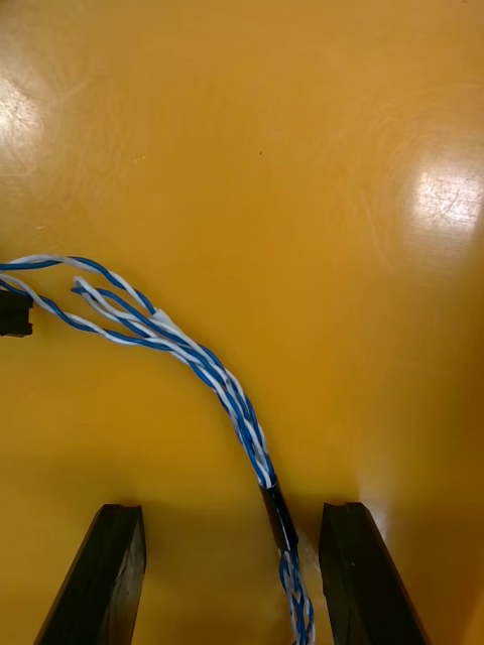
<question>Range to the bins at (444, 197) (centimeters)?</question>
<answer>8.6 cm</answer>
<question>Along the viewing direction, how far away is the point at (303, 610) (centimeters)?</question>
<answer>10.7 cm</answer>
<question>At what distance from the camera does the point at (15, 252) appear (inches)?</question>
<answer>3.3 in</answer>
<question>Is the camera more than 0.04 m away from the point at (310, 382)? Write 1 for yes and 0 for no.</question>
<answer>1</answer>
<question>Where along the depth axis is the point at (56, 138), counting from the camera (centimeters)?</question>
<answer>8.0 cm</answer>
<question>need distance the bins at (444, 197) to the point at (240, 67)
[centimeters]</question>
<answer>5.1 cm</answer>
